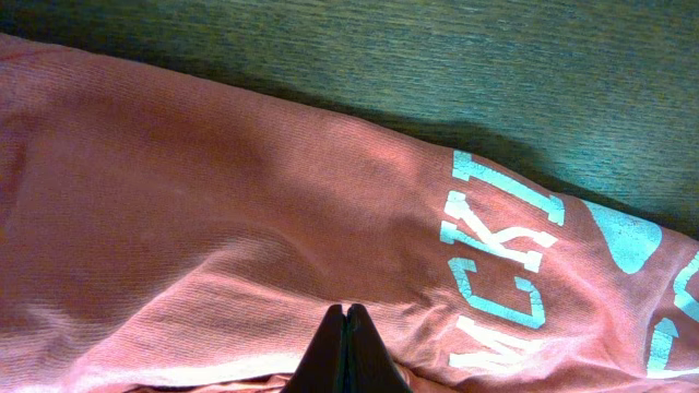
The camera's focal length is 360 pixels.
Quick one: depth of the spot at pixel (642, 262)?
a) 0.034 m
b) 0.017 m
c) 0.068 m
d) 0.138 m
d
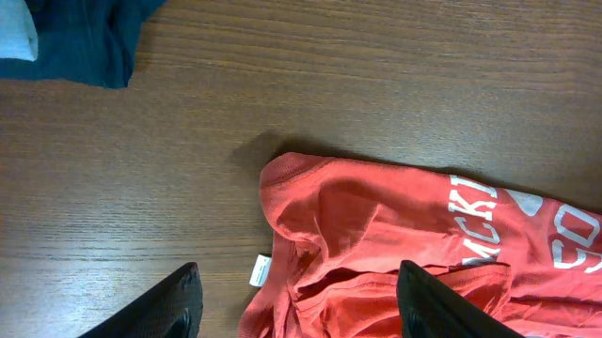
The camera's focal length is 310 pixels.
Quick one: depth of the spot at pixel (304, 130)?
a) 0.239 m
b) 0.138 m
a
